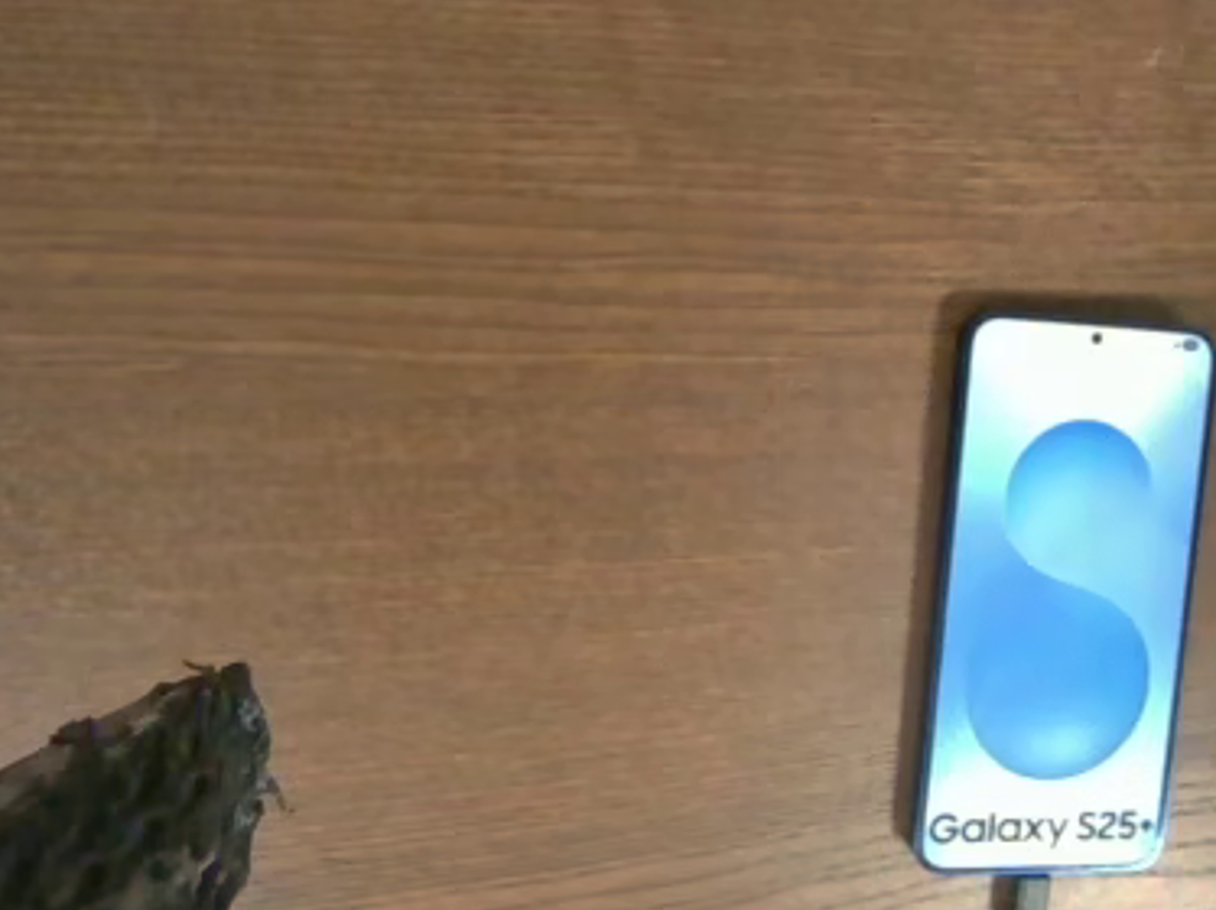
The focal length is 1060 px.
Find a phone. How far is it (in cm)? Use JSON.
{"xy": [1081, 391], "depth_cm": 29.2}
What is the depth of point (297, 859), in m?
0.268
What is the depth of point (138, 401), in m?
0.253
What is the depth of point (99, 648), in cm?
25.5
